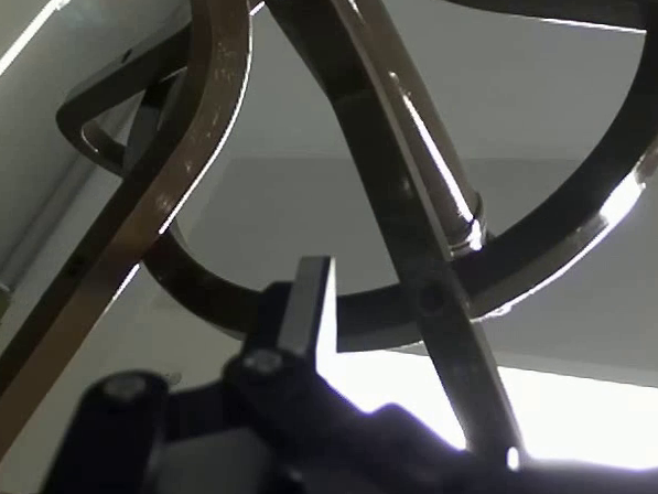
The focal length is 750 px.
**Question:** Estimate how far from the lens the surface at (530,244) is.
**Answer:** 10.1 inches

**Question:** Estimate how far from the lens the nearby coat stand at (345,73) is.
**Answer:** 10.3 inches

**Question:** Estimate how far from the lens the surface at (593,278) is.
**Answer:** 44.3 inches

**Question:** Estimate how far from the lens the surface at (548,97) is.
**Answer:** 76.7 inches

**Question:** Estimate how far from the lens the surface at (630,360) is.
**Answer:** 40.5 inches

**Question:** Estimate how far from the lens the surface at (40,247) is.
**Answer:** 102.2 inches

